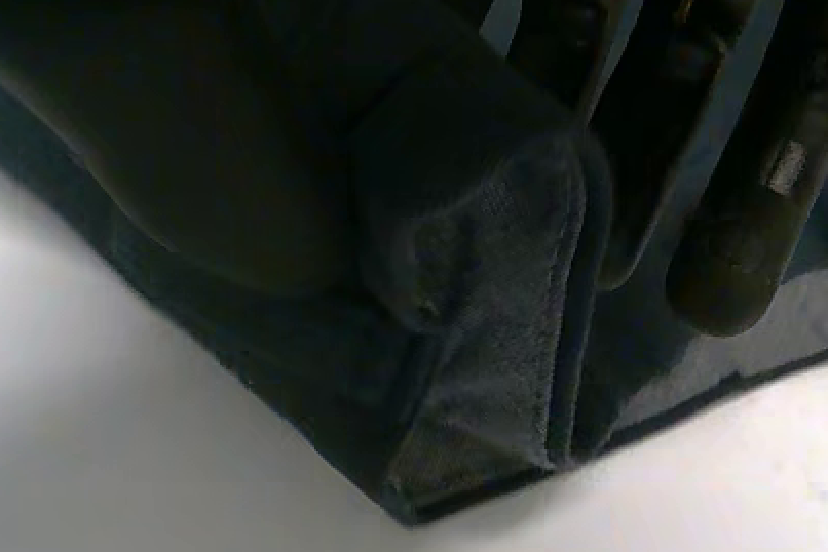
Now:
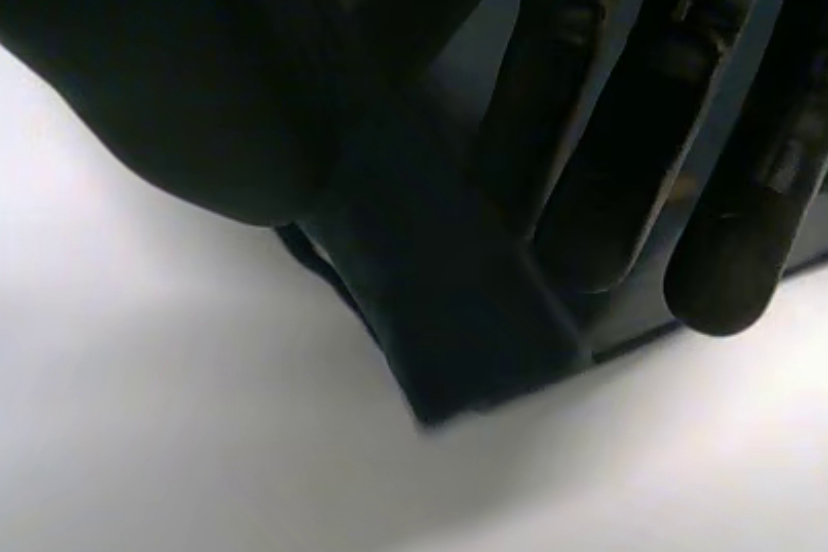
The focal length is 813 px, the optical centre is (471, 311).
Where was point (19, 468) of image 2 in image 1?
out of view
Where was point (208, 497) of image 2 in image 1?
out of view
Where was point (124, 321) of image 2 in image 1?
out of view
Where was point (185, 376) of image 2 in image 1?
out of view
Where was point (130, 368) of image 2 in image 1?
out of view
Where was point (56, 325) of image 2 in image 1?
out of view
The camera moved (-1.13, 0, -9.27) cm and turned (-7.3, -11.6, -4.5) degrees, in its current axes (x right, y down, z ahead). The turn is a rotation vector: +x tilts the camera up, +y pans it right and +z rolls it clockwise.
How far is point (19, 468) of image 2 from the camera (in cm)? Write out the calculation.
Match in image 1: out of view, so can't triangulate
Depth ≈ 21.5 cm
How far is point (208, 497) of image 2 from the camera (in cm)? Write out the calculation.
Match in image 1: out of view, so can't triangulate
Depth ≈ 22.1 cm
